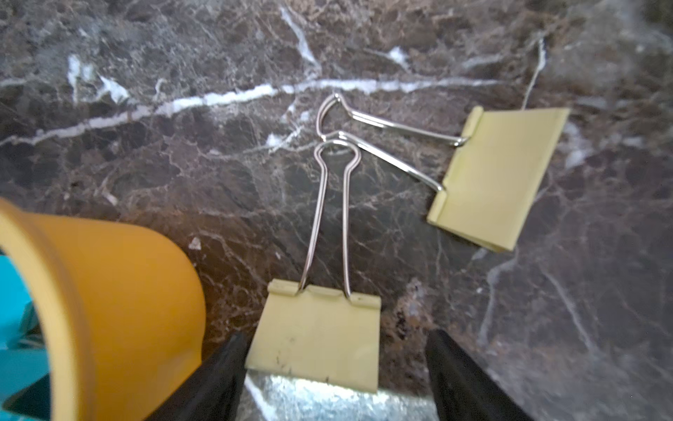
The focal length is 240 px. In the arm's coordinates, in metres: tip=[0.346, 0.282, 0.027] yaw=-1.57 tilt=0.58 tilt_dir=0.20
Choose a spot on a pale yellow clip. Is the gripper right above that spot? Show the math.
Pale yellow clip: at (317, 328)
Spot straight below the gripper: (335, 345)
Error right in the picture ~ -0.008 m
Error up in the picture ~ 0.006 m
Picture right, in the arm's axes = (cos(yaw), sin(yaw)) = (cos(-1.57), sin(-1.57)) = (0.001, -1.000)
Picture up, in the arm's axes = (-sin(yaw), cos(yaw)) = (1.000, 0.001)
Move = error right * picture right + error up * picture up = -0.008 * (0.001, -1.000) + 0.006 * (1.000, 0.001) = (0.006, 0.008) m
New position = tip + move = (0.346, 0.282) + (0.006, 0.008) = (0.352, 0.290) m
Length of the move = sqrt(0.006**2 + 0.008**2) = 0.010 m
Lined up (within 0.02 m)? 0.010 < 0.02, so yes
